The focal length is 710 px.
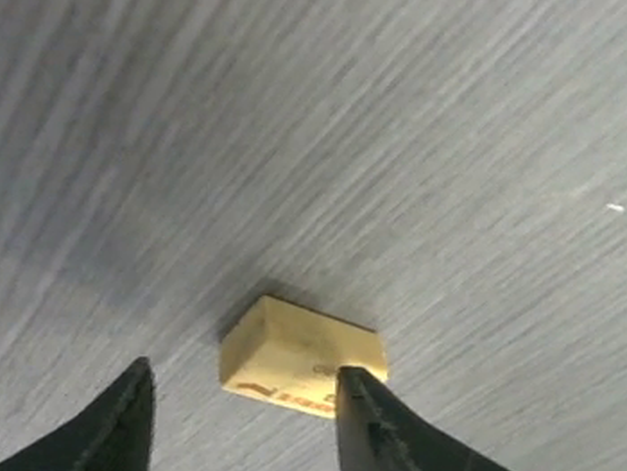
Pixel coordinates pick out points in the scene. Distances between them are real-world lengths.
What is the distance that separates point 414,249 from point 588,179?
0.036 m

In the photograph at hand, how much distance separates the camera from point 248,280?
148mm

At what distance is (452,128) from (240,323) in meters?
0.063

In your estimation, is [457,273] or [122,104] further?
[457,273]

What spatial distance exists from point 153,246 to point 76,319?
2.9cm

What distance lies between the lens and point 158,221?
13.3 cm

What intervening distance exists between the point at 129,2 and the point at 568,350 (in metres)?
0.136

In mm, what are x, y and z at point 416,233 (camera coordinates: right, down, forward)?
(21, 0, 144)

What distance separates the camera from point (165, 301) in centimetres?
15.0

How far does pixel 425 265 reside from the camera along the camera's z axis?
5.96 inches

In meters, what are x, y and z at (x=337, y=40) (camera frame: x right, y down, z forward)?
(0.004, -0.030, 0.111)

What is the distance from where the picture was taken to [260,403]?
0.599 ft

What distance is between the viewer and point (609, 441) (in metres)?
0.220

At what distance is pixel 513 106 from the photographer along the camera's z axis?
12.5 centimetres

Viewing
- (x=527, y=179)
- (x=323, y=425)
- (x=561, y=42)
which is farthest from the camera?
(x=323, y=425)

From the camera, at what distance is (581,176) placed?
0.454 ft

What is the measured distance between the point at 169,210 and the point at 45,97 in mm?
31

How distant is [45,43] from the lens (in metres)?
0.105

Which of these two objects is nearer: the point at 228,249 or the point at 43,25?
the point at 43,25

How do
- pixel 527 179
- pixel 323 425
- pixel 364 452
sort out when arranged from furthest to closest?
pixel 323 425, pixel 527 179, pixel 364 452

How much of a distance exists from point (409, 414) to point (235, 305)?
56 mm

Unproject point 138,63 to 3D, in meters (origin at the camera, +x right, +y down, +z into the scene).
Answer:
(-0.027, -0.027, 0.109)

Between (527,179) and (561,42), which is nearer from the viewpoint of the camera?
(561,42)
